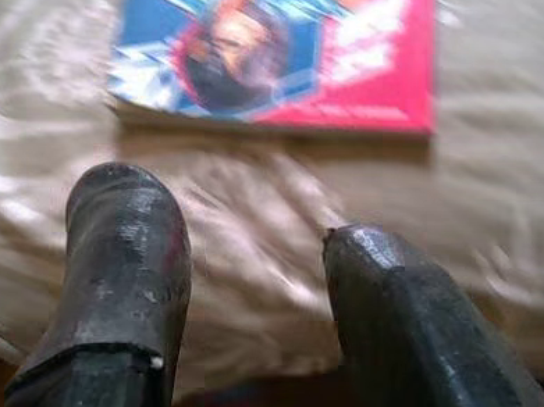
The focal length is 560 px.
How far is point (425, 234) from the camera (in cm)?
26.0
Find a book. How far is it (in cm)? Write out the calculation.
Location: (284, 7)
Opposite edges: (121, 1), (434, 6)
Span in the image = sqrt((434 - 121)^2 + (6 - 1)^2) = 313 px
True span: about 15.5 cm
Depth = focal length * true span / span in the image = 560 * 15.5 / 313 = 27.7 cm
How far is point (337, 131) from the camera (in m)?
0.263
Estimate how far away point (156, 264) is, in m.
0.069
